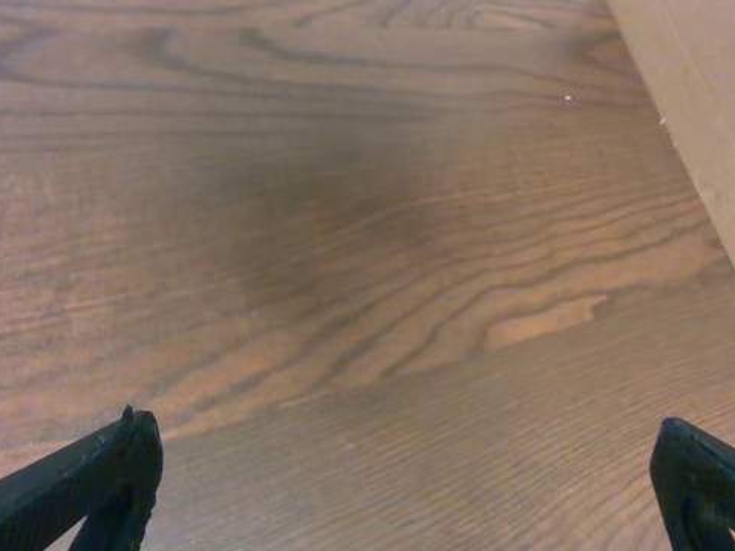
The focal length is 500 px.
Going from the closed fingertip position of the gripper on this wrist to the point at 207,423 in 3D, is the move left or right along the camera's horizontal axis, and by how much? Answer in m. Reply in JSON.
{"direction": "left", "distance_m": 0.099}

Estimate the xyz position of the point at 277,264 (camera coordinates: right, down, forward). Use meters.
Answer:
(-0.059, -0.008, 0.338)

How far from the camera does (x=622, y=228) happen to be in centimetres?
42.3

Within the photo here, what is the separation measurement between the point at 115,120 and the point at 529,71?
35.4 centimetres

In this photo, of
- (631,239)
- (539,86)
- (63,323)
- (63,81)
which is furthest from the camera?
(539,86)

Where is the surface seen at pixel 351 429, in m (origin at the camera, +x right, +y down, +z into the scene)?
(-0.009, 0.096, 0.312)

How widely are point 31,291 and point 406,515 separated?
0.256 meters

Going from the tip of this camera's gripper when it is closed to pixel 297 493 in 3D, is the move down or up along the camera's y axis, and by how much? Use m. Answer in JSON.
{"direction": "down", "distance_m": 0.093}

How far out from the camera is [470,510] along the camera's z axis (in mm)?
311

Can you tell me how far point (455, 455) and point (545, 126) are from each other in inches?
11.80

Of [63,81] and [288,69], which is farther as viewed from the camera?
[288,69]

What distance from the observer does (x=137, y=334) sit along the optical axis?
0.303 meters

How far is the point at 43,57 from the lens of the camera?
0.346m

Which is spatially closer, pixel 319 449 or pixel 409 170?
pixel 319 449

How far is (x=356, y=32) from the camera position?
42.3cm

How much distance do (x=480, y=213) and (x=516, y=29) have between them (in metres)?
0.218

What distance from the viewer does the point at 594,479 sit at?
33.8 centimetres

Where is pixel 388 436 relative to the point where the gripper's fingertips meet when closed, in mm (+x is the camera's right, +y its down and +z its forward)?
(6, 68, 221)

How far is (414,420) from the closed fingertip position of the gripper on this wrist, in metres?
0.237

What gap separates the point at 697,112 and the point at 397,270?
13.77 inches

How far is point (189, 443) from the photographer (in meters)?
0.289

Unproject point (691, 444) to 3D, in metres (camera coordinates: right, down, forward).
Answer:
(0.055, 0.029, 0.080)

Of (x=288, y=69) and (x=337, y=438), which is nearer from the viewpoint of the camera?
(x=337, y=438)

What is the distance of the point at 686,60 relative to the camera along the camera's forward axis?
45.6cm

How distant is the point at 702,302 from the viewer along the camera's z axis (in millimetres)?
417

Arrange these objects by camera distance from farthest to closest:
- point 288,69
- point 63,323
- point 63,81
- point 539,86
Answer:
point 539,86 → point 288,69 → point 63,81 → point 63,323

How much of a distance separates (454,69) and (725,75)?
0.250 metres
